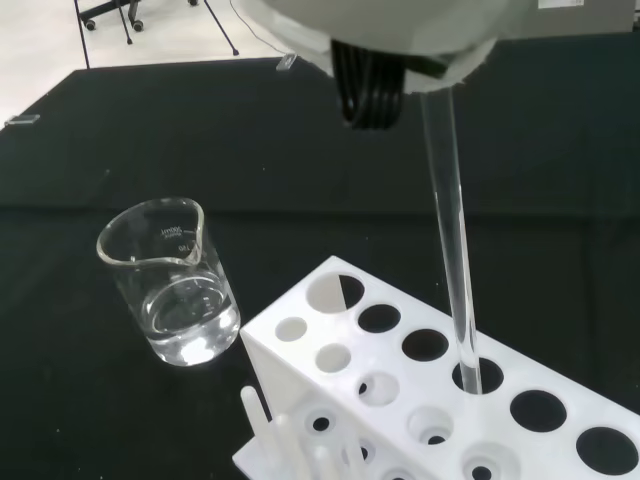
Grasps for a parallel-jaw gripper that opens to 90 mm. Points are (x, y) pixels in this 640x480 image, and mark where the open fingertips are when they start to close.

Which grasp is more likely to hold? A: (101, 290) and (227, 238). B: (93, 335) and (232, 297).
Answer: A

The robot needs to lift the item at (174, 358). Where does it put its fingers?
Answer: [[98, 293], [229, 236]]

